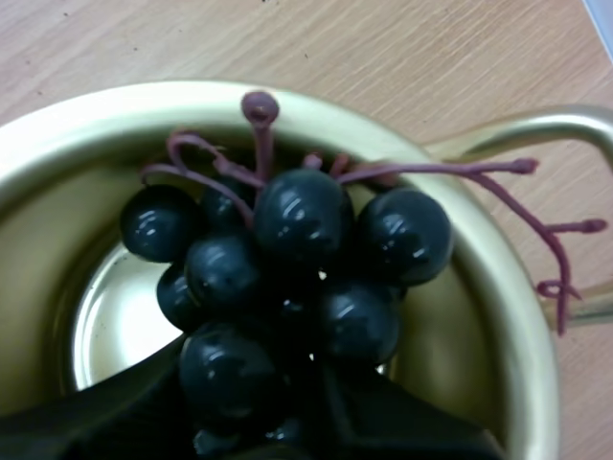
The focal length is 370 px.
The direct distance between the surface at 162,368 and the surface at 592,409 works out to 20.3 centimeters.
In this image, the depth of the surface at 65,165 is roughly 7.2 centimeters.
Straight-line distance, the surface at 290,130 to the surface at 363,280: 3.5 centimeters.
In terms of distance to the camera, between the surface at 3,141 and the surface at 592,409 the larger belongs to the surface at 592,409.
